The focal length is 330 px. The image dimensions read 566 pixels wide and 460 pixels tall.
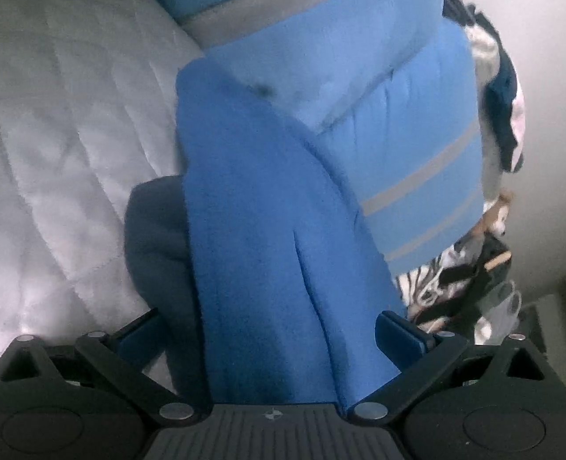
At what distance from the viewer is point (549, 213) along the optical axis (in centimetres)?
133.2

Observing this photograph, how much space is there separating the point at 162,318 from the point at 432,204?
61.9 centimetres

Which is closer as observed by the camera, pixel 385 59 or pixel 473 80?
pixel 385 59

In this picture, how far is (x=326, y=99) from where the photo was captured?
0.37 meters

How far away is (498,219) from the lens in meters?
1.06

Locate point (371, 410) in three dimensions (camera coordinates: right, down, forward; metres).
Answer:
(0.019, 0.038, 0.060)

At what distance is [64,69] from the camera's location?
0.428ft

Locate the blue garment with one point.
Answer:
(261, 231)

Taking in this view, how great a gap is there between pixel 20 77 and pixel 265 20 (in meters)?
0.24

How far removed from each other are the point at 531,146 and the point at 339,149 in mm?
987

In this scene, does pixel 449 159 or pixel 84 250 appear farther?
pixel 449 159

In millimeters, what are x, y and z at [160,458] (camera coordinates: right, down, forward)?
(-21, 40, 44)

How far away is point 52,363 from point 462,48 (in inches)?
22.84

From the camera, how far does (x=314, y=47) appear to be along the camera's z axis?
30.8 centimetres

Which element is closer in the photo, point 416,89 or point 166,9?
point 166,9

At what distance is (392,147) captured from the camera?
0.48 metres

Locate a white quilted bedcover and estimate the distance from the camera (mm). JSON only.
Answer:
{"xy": [28, 142], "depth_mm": 105}

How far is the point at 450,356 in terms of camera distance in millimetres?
80

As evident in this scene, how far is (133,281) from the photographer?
0.14 meters
